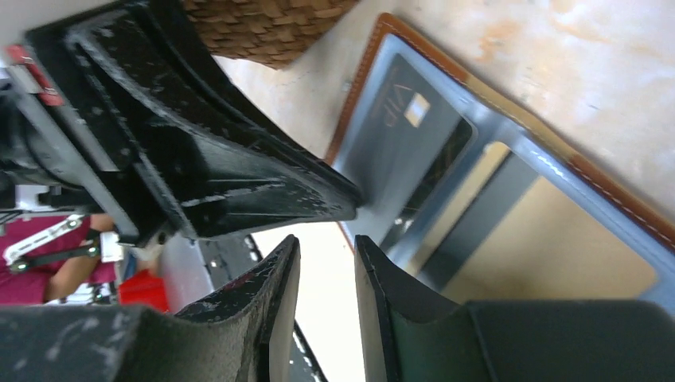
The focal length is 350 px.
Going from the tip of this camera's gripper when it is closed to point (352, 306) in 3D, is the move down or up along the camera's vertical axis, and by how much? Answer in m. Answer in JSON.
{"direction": "down", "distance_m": 0.045}

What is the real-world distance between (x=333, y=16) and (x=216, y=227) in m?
0.127

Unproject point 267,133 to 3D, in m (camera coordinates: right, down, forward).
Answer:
(-0.030, -0.026, 0.148)

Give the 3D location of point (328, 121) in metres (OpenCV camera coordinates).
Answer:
(-0.006, -0.043, 0.207)

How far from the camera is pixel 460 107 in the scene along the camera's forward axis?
12.0 centimetres

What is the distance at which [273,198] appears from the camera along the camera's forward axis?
162mm

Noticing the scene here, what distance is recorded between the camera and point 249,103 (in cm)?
15.3

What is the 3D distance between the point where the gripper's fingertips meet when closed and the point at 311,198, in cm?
2.2

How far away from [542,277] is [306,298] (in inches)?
6.70

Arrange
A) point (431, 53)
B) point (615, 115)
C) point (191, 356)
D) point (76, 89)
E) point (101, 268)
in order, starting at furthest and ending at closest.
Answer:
point (101, 268)
point (431, 53)
point (76, 89)
point (615, 115)
point (191, 356)

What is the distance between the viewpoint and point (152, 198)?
160mm

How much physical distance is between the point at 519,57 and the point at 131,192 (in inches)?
6.34

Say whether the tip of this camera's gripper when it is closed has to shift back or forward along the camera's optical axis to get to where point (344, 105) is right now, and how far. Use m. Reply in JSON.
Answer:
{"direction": "forward", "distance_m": 0.029}

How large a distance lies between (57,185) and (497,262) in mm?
199

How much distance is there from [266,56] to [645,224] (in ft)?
0.692

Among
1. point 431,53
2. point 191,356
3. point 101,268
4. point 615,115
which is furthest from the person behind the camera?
point 101,268

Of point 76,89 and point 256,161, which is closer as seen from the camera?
point 76,89

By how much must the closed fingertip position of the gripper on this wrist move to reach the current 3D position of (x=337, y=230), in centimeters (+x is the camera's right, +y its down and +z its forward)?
(0.4, 0.2, 5.7)

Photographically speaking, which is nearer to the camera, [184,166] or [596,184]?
[596,184]

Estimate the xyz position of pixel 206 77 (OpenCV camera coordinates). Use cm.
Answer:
(-5.4, -4.8, 14.1)

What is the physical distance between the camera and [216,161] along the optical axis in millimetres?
152

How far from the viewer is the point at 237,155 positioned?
14.8 centimetres

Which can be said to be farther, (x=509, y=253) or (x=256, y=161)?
(x=256, y=161)

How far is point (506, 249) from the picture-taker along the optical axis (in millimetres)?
108

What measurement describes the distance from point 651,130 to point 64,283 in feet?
4.960

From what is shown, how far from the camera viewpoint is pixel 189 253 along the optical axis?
0.512 meters

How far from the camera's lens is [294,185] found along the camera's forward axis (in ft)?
0.505
